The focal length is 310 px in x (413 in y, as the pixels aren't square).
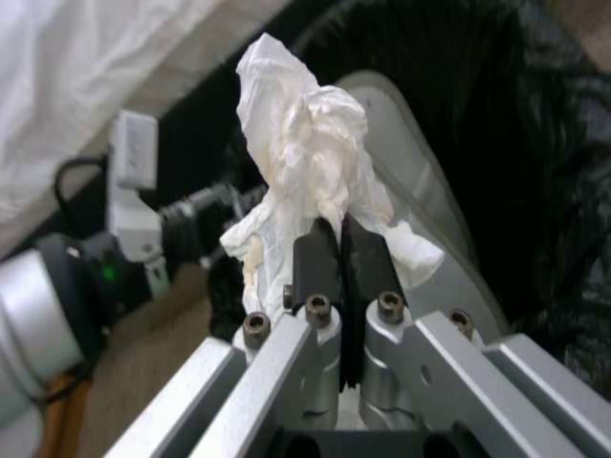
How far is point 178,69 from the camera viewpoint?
1.289ft

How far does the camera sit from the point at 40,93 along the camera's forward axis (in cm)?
37.7

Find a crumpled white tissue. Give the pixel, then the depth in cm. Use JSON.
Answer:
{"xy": [305, 140], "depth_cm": 13.6}

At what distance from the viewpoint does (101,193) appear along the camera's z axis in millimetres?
475

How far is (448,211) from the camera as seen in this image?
282 millimetres

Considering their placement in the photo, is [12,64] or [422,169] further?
[12,64]

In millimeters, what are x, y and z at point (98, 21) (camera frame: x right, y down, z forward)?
(-238, -175, 347)

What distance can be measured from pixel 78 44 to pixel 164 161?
0.558 feet

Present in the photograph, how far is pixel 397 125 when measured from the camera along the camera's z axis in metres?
0.27

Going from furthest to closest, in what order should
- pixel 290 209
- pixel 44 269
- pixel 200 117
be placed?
pixel 200 117
pixel 44 269
pixel 290 209

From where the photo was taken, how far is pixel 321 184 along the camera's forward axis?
135mm

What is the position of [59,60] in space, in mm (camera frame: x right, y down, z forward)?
(-296, -148, 363)

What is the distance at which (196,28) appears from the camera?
0.35 metres

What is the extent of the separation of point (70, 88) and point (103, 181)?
0.12 metres

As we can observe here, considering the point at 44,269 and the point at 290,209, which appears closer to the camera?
the point at 290,209

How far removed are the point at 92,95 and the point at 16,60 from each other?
0.269ft

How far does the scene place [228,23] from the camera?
0.37 metres

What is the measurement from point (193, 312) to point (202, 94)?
1.444 feet
